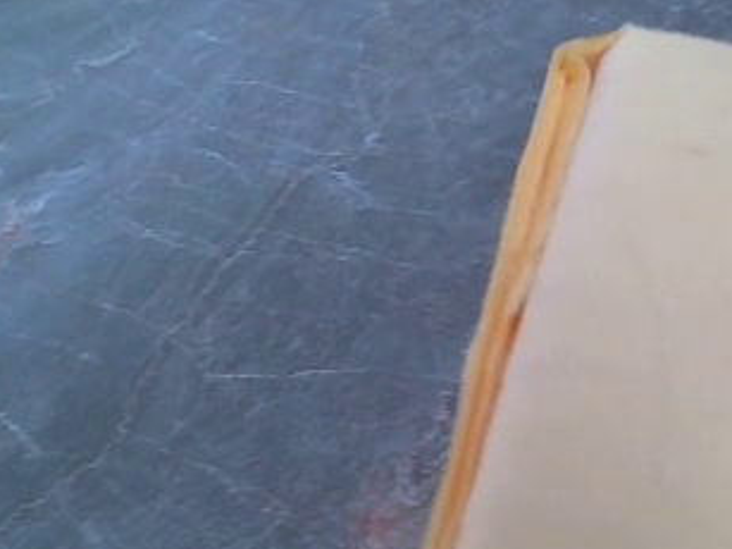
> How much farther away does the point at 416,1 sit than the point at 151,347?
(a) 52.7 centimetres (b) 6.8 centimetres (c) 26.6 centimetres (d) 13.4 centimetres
(b) 6.8 centimetres
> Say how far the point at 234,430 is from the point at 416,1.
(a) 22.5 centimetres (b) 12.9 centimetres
(b) 12.9 centimetres
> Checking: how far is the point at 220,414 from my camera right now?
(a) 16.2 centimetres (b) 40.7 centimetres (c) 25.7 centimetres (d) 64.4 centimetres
(a) 16.2 centimetres
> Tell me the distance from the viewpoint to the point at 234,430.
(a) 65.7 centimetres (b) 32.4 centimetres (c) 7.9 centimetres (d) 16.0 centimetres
(d) 16.0 centimetres
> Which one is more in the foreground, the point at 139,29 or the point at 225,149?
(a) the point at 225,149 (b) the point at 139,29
(a) the point at 225,149
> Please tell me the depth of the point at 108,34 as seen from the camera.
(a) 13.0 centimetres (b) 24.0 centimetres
(b) 24.0 centimetres
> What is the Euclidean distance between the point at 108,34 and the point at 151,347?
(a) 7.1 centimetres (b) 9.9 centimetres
(b) 9.9 centimetres
